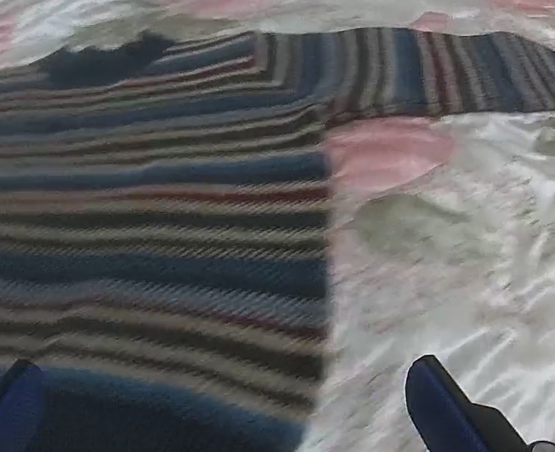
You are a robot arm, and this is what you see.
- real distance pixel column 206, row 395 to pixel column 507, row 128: 14.5 in
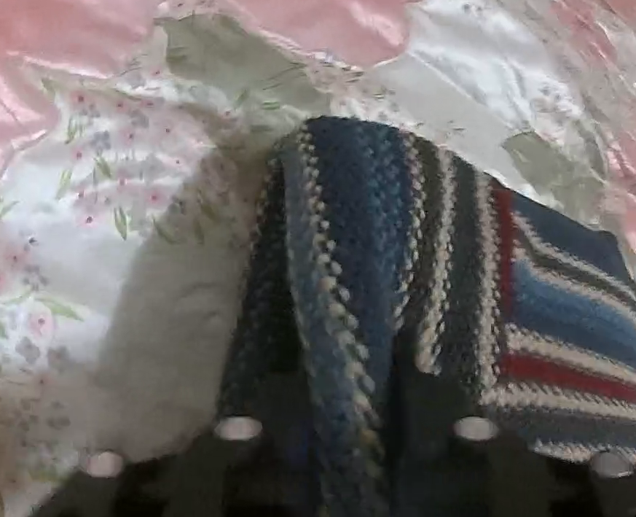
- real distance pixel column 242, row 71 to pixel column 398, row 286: 4.5 in
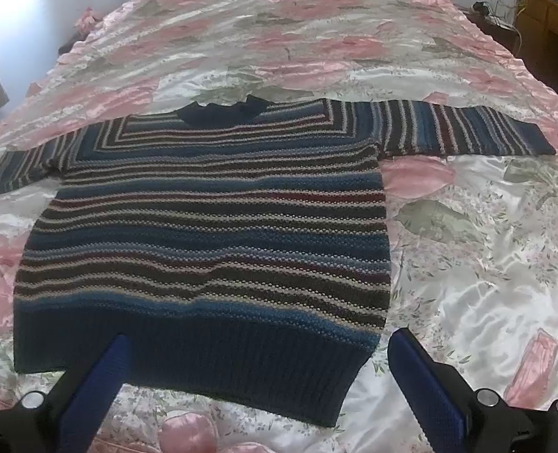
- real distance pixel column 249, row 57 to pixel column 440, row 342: 30.9 in
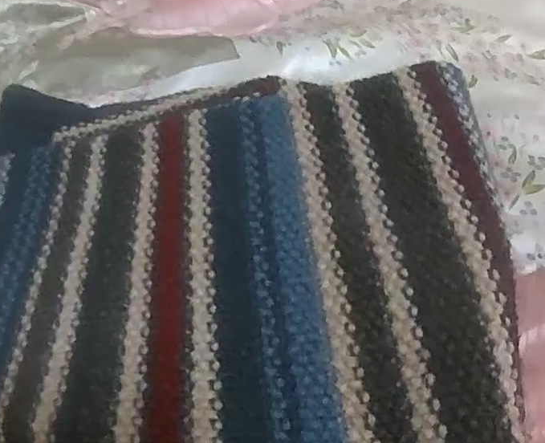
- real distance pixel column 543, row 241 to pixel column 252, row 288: 4.3 in
